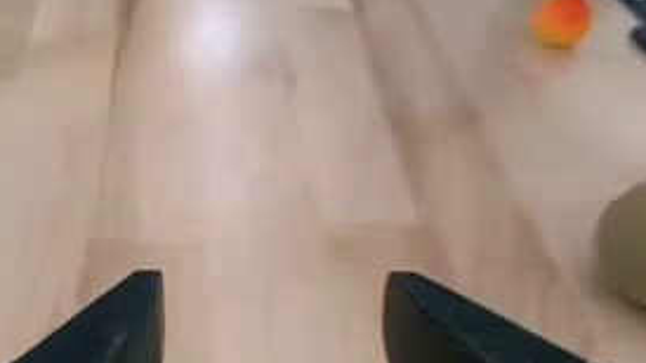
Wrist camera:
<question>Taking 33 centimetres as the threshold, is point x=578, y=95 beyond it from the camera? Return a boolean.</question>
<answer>true</answer>
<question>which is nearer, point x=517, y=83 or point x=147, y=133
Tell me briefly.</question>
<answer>Point x=147, y=133, it seems.</answer>
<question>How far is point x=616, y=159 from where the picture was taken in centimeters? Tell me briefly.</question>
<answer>Around 39.4 centimetres.</answer>
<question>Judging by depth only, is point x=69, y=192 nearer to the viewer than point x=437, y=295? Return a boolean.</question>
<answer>false</answer>
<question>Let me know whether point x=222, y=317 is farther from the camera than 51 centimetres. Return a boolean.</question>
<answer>false</answer>
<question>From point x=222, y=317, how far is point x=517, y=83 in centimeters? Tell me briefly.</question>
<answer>approx 24.0 centimetres</answer>
